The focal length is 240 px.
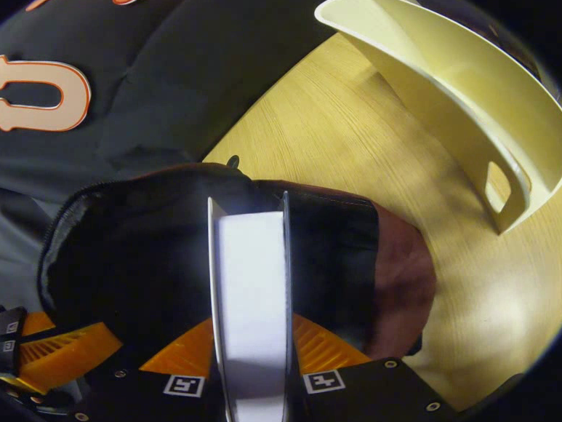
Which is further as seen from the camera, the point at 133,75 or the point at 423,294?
the point at 133,75

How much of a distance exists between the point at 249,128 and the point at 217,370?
55.3 centimetres

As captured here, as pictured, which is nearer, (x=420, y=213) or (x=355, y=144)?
(x=420, y=213)

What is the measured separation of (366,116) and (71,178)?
32.09 inches

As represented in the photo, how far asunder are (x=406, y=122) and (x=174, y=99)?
0.453 m

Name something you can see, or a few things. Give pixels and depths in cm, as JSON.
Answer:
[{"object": "white book", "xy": [249, 291], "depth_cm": 10.7}]

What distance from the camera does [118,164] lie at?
1.844 feet

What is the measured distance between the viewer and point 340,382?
0.194 feet

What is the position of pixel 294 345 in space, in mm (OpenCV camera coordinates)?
(9, 73, 97)

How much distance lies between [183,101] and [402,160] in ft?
1.493

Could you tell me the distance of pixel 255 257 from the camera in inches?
4.39

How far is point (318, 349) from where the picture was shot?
0.300 ft

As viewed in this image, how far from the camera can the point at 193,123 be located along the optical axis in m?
0.524

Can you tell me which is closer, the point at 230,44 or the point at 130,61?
the point at 130,61

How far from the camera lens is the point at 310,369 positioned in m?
0.075

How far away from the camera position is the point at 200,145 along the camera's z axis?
626 millimetres

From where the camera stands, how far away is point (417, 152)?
0.245 metres

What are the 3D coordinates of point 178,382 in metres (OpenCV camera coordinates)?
(-0.033, 0.069, 0.055)
